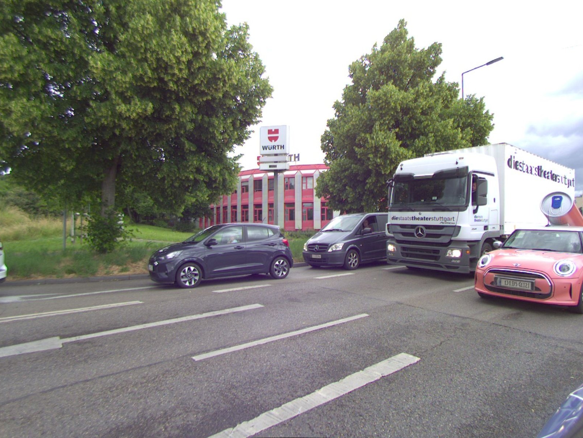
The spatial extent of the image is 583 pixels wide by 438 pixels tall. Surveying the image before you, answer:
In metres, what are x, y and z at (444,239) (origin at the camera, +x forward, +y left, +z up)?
(9.36, -3.96, -0.51)

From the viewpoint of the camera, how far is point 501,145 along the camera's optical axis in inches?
413

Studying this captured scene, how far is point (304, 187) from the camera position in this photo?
45.2 meters

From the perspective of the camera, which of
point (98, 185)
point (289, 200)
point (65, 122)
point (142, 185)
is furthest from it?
point (289, 200)

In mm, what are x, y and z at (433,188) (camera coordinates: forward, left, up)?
(11273, -4440, 905)

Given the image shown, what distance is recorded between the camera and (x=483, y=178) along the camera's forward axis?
9064 millimetres

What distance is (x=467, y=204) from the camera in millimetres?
9009

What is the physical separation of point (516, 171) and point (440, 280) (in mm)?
4466

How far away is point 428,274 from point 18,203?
3667cm

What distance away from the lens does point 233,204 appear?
151 feet

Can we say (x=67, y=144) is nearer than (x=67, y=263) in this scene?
Yes

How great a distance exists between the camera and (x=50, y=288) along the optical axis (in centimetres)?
860

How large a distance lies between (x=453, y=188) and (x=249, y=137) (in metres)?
6.86

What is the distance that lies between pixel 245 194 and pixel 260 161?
1714 cm

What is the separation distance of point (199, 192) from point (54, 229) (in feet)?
70.0

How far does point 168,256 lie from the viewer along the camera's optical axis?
329 inches

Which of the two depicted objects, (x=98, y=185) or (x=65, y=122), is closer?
(x=65, y=122)

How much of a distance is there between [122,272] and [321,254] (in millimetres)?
5950

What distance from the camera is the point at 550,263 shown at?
606 cm

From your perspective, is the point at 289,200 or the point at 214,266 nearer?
the point at 214,266

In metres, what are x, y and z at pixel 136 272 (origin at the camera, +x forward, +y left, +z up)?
(10.53, 4.50, -1.50)

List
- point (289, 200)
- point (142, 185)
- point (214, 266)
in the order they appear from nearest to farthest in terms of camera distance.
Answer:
point (214, 266) < point (142, 185) < point (289, 200)

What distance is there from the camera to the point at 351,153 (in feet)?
65.7
